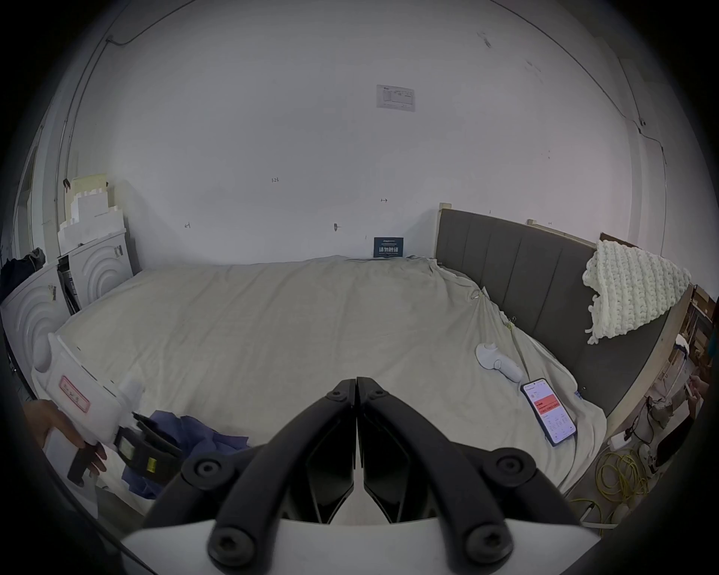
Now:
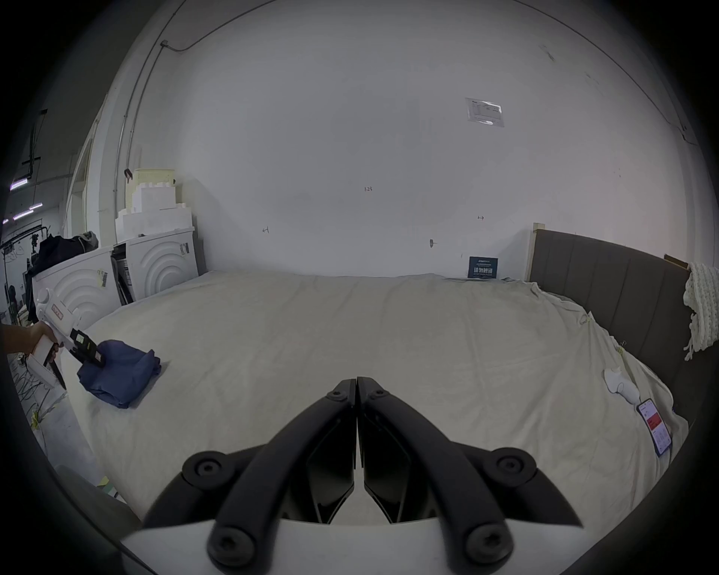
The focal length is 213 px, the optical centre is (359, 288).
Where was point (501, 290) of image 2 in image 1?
[398, 268]
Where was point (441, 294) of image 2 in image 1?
[335, 275]
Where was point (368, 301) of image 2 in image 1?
[265, 287]
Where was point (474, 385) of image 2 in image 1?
[325, 355]
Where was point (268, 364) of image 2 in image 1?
[176, 345]
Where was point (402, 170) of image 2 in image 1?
[306, 160]
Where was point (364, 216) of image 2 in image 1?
[272, 206]
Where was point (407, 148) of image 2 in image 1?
[313, 139]
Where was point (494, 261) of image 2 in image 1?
[400, 240]
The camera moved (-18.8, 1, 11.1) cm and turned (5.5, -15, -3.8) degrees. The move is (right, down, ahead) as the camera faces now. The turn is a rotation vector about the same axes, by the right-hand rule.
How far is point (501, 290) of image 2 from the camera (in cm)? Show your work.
In image 1: (398, 268)
Lens distortion: too large to triangulate
Depth ≈ 80.6 cm
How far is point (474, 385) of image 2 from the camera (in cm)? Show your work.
In image 1: (325, 355)
Lens distortion: too large to triangulate
Depth ≈ 34.6 cm
